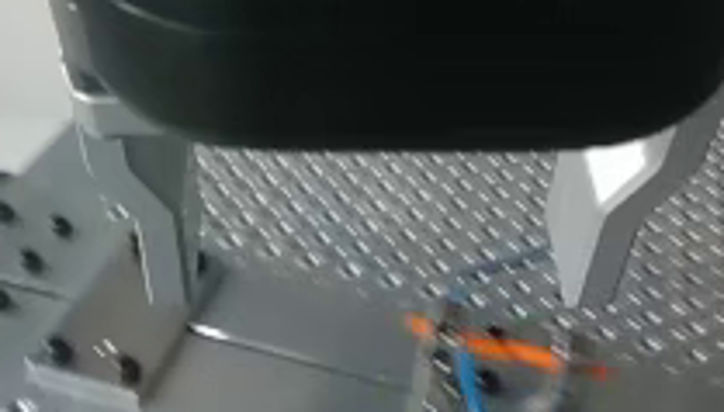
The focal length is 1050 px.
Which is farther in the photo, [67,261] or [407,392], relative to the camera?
[67,261]

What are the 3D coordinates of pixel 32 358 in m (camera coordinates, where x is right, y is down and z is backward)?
(-0.134, 0.062, -0.421)

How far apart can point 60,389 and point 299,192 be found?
0.185 metres

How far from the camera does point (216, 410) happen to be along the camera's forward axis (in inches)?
16.40

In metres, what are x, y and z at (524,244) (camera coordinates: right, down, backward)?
(0.083, 0.020, -0.543)

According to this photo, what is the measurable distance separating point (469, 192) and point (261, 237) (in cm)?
12.5

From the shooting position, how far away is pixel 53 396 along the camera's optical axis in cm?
41.1

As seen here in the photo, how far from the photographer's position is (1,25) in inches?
71.21

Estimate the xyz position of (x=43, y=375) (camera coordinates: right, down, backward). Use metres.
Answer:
(-0.129, 0.069, -0.418)

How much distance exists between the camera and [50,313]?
451mm

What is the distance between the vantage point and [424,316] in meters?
0.481

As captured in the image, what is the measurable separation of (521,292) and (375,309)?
0.242ft

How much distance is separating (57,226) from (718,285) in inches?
12.80

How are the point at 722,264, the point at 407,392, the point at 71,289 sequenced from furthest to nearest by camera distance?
the point at 722,264, the point at 71,289, the point at 407,392

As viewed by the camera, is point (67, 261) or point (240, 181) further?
point (240, 181)

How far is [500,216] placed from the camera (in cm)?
56.1

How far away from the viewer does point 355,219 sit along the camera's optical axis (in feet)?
1.779

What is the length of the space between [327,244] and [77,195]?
0.130m

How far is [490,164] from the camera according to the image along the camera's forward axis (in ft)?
1.988

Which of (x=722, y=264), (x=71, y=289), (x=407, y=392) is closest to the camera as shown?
(x=407, y=392)

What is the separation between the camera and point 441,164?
1.968 feet

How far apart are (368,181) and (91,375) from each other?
0.210 metres
